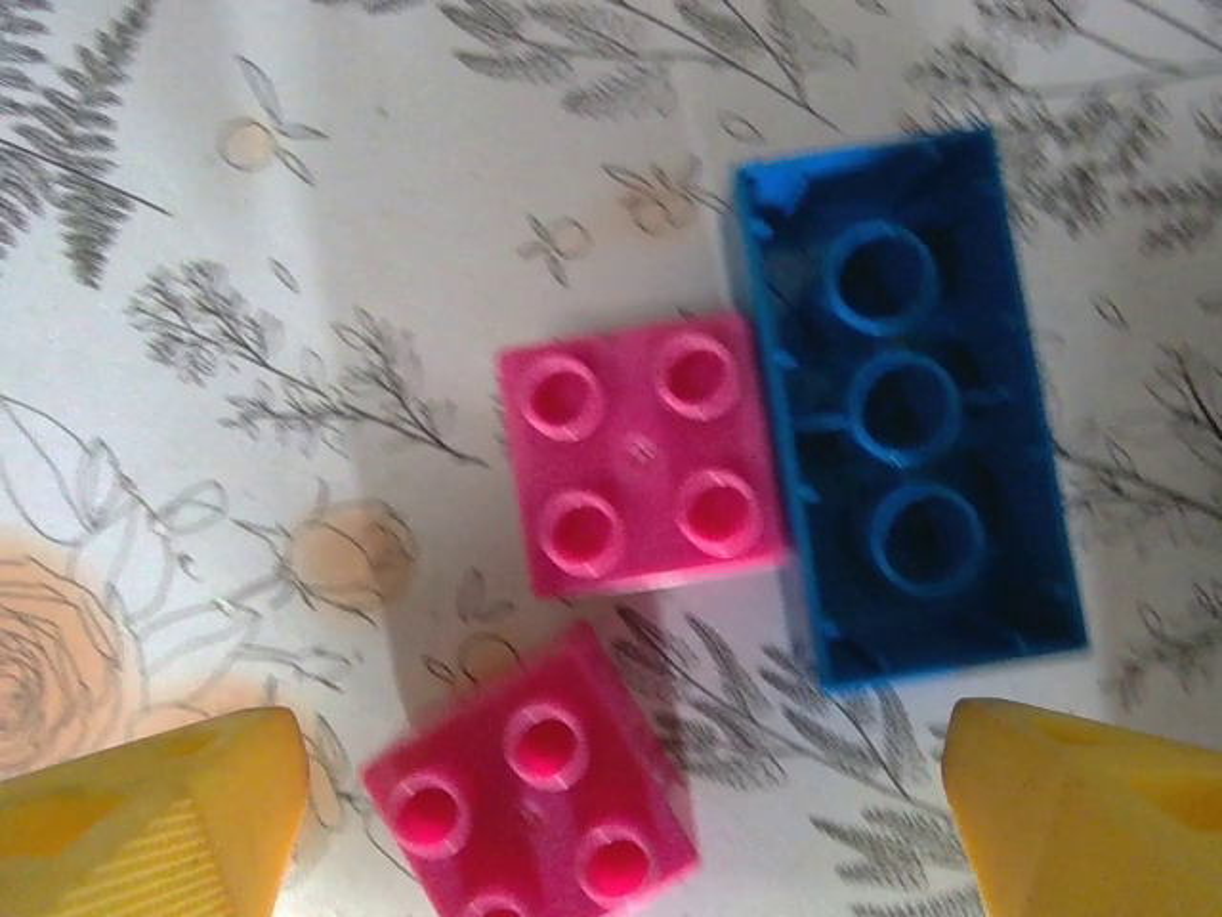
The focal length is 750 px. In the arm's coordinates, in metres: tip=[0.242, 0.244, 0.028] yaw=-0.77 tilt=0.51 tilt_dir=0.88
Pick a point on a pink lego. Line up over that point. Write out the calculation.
Pink lego: at (638, 428)
Where the gripper would land: (626, 742)
Error right in the image ≈ 0.003 m
Error up in the image ≈ 0.039 m
Image right, in the arm's axes = (cos(yaw), sin(yaw)) = (cos(-0.77), sin(-0.77)) = (0.718, -0.696)
Image up, in the arm's axes = (-sin(yaw), cos(yaw)) = (0.696, 0.718)
Move = error right × image right + error up × image up = 0.003 × (0.718, -0.696) + 0.039 × (0.696, 0.718) = (0.029, 0.026) m
Target = tip + move = (0.242, 0.244) + (0.029, 0.026) = (0.271, 0.270) m
Length of the move = √(0.029² + 0.026²) = 0.039 m
Lined up already (within 0.02 m)? 0.039 ≥ 0.02, so no
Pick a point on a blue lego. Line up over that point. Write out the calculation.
Blue lego: at (881, 268)
Where the gripper would land: (626, 742)
Error right in the image ≈ 0.034 m
Error up in the image ≈ 0.060 m
Image right, in the arm's axes = (cos(yaw), sin(yaw)) = (cos(-0.77), sin(-0.77)) = (0.718, -0.696)
Image up, in the arm's axes = (-sin(yaw), cos(yaw)) = (0.696, 0.718)
Move = error right × image right + error up × image up = 0.034 × (0.718, -0.696) + 0.060 × (0.696, 0.718) = (0.066, 0.019) m
Target = tip + move = (0.242, 0.244) + (0.066, 0.019) = (0.308, 0.263) m
Length of the move = √(0.066² + 0.019²) = 0.069 m
Lined up already (within 0.02 m)? 0.069 ≥ 0.02, so no
